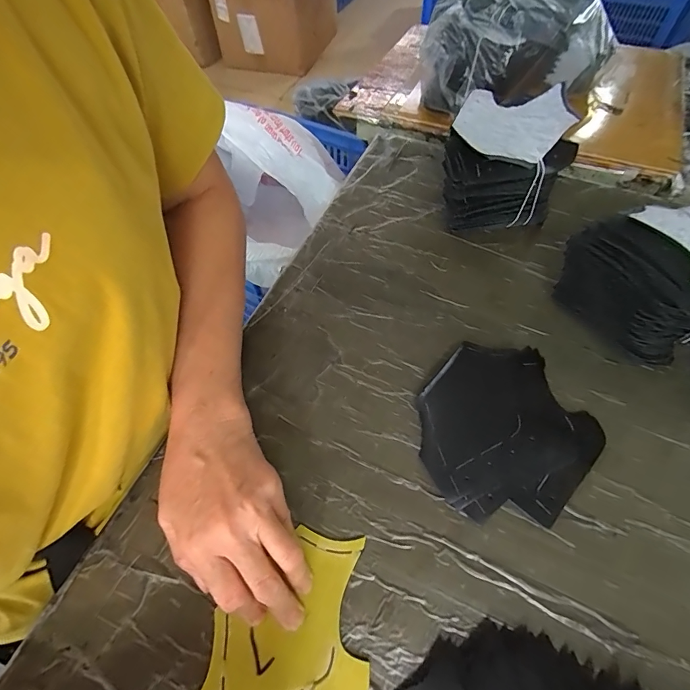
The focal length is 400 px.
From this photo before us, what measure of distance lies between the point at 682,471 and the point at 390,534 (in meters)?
0.24

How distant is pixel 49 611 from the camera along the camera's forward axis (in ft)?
0.90

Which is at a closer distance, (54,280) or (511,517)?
(54,280)

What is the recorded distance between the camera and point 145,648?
266 mm

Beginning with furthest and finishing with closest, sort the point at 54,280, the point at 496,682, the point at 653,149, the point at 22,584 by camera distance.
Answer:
the point at 653,149 > the point at 22,584 > the point at 496,682 > the point at 54,280

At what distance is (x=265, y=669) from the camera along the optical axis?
26.0cm

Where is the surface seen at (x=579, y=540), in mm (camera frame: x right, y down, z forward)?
(175, 147, 298)

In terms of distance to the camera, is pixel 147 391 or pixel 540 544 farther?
pixel 540 544

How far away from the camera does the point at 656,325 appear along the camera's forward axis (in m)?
0.33

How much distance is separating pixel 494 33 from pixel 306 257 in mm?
375

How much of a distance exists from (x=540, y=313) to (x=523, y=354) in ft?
0.18

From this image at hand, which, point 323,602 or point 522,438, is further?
point 522,438

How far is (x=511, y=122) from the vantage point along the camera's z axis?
40.0 centimetres

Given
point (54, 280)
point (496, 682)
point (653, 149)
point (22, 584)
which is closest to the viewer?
point (54, 280)

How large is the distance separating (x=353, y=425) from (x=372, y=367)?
0.06 m

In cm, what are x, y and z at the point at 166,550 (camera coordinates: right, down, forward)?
(-13.4, 15.4, 29.7)

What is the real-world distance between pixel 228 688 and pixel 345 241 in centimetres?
39.4

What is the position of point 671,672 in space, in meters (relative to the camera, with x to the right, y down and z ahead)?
(0.212, 0.213, 0.260)

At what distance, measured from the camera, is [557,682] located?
245 mm

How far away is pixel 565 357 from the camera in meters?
0.38

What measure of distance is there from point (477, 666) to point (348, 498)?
132 millimetres

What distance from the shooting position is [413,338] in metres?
0.39

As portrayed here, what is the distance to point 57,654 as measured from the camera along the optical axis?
0.863 feet
